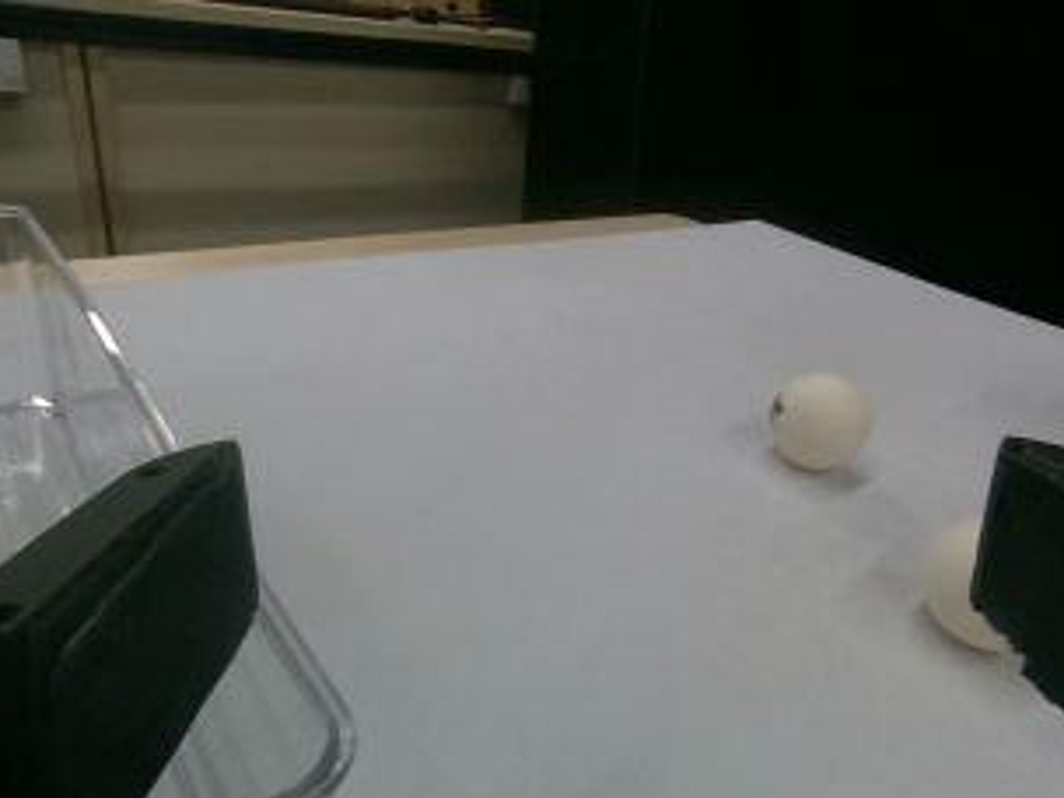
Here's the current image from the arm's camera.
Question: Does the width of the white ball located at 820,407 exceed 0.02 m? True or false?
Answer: true

